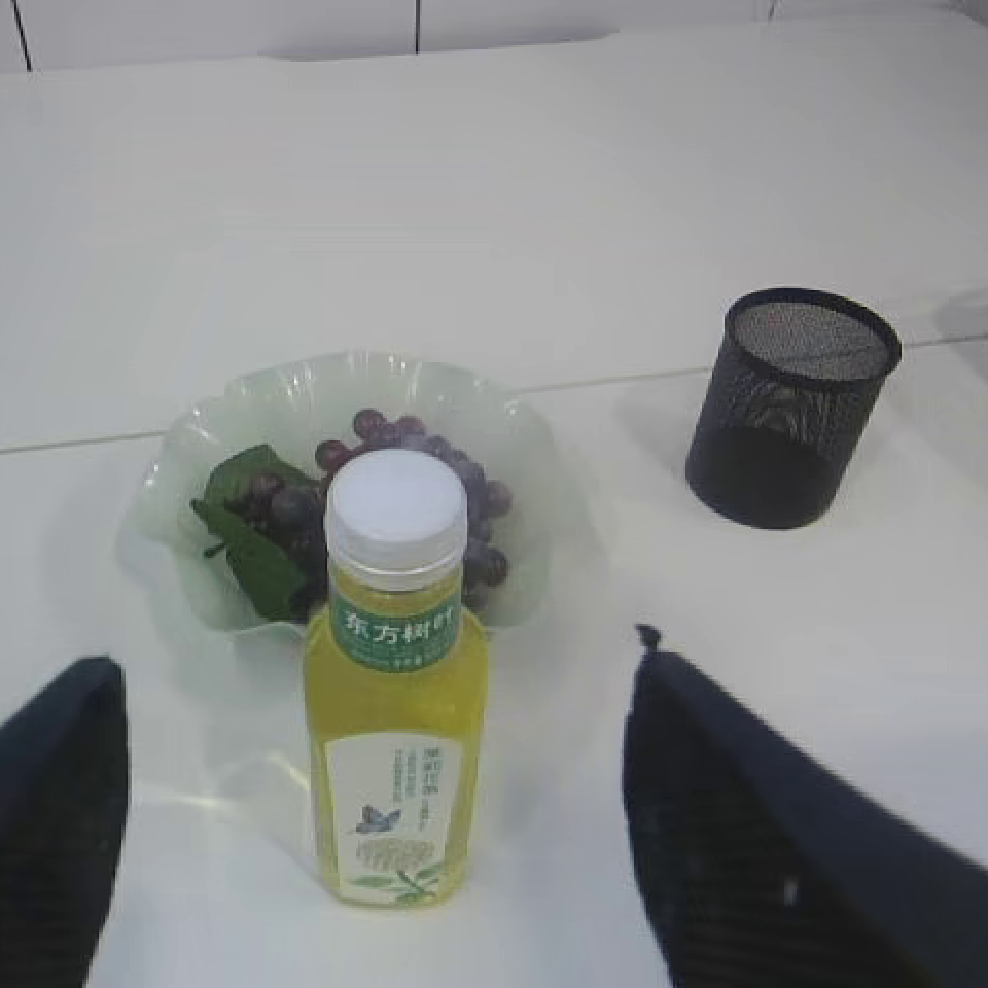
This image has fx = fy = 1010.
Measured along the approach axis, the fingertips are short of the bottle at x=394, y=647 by 15.7 centimetres.
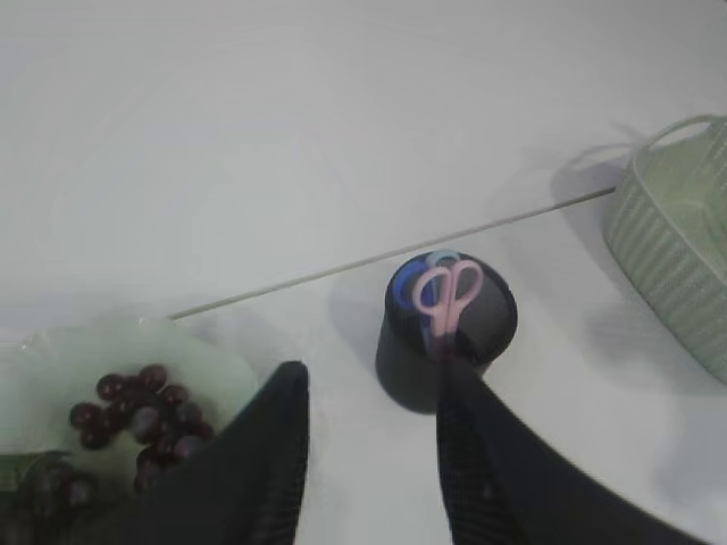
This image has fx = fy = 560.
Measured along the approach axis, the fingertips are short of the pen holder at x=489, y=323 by 22.1 centimetres.
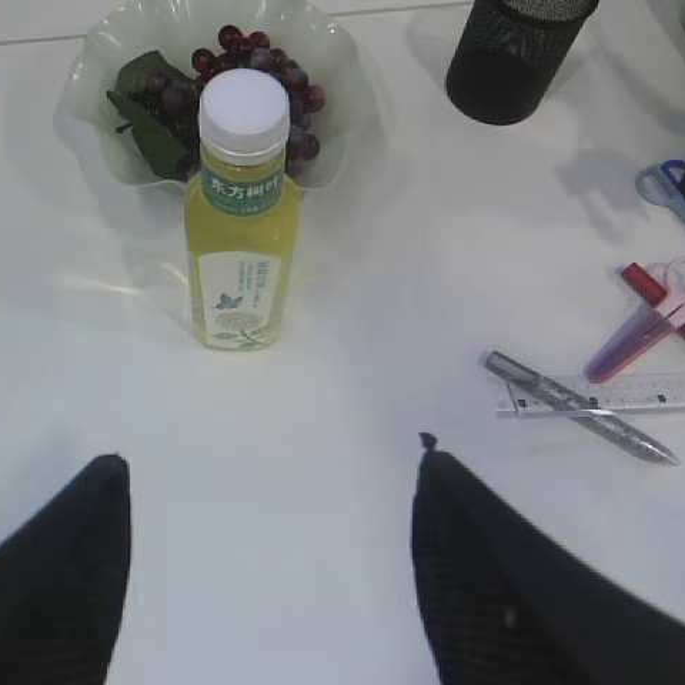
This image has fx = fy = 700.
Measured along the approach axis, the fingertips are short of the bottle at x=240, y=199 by 23.0 centimetres.
